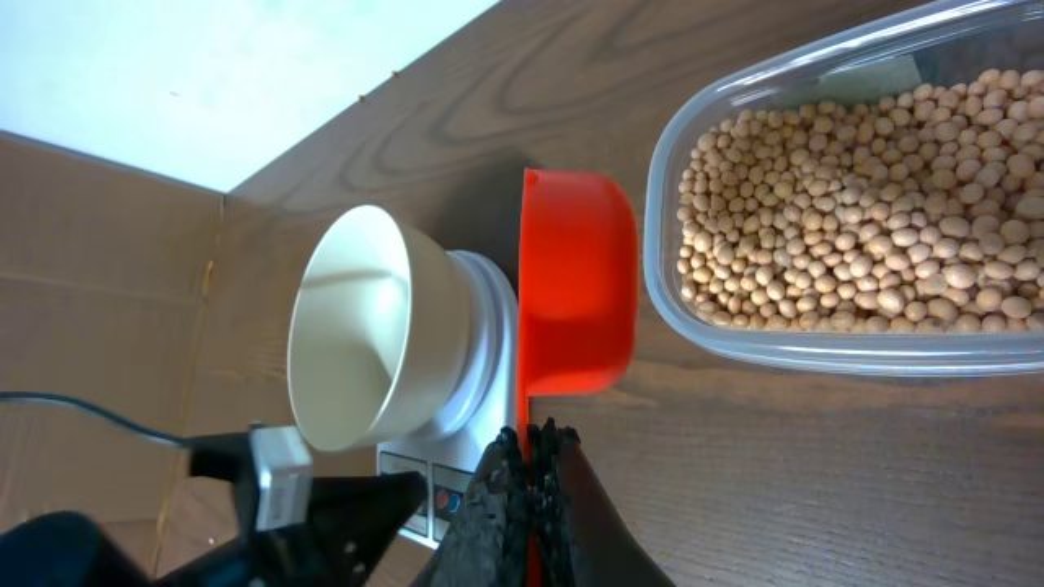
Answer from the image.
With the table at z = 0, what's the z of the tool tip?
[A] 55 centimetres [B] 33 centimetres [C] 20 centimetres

C

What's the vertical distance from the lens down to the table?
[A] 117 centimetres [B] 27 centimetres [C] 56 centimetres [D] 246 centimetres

B

